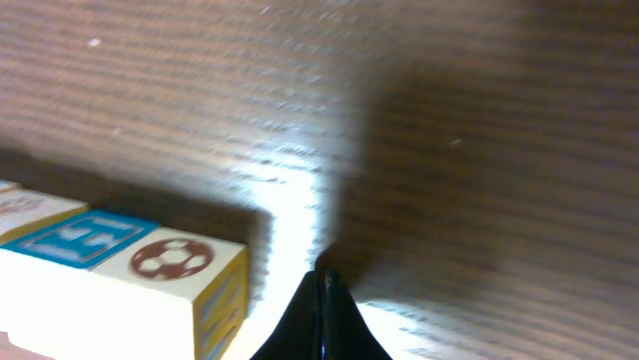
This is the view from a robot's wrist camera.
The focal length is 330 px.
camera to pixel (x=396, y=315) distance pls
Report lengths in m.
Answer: 0.094
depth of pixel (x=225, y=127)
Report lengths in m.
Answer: 0.092
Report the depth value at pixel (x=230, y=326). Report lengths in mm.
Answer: 99
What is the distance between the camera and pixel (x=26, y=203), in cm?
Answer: 10.8
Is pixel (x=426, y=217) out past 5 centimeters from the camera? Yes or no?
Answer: yes
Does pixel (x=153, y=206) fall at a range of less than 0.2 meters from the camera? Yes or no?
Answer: yes
